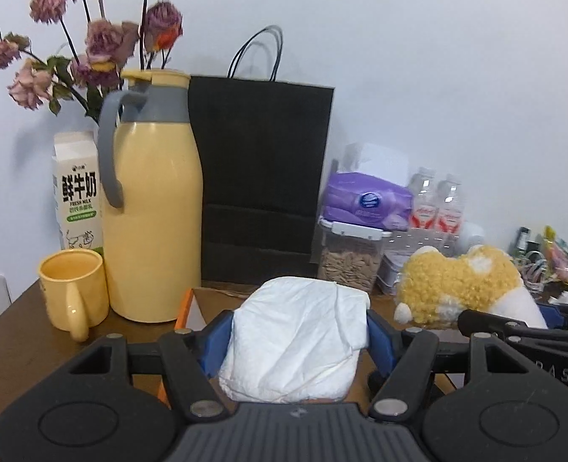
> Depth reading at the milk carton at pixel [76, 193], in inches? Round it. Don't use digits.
Sixteen inches
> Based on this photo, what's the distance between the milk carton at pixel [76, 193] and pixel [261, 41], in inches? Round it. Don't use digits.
Sixteen inches
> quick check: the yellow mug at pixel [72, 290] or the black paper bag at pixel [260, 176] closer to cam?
The yellow mug
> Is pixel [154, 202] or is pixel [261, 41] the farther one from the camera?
Pixel [261, 41]
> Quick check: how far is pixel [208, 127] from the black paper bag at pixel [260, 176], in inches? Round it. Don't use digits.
Four inches
